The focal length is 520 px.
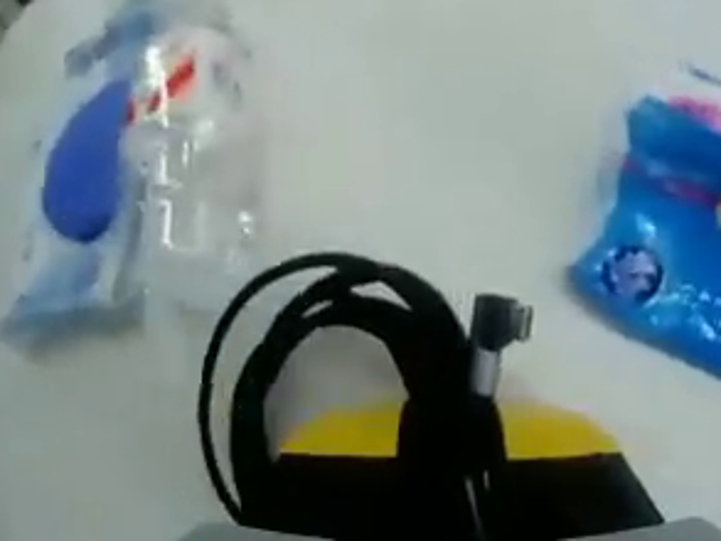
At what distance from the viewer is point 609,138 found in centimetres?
17.4

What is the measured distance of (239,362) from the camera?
20.5cm

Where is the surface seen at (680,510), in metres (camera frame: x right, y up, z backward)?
(0.093, -0.080, -0.128)

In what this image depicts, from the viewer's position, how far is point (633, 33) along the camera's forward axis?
18.3 cm

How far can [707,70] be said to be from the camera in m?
0.165

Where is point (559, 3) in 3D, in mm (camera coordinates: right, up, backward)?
(89, 120, -202)

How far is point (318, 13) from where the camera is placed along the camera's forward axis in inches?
10.14

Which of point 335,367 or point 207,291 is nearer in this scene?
point 335,367

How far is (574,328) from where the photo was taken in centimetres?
16.0

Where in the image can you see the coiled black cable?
(353, 365)

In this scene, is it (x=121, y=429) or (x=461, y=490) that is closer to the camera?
(x=461, y=490)

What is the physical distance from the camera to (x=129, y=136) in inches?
7.91

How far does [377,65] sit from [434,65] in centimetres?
2.8

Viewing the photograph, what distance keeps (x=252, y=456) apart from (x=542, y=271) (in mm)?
121

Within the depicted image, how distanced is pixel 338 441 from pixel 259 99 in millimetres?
197

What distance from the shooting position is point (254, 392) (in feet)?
0.585

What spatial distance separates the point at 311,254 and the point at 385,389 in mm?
57

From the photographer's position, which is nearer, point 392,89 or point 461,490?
point 461,490
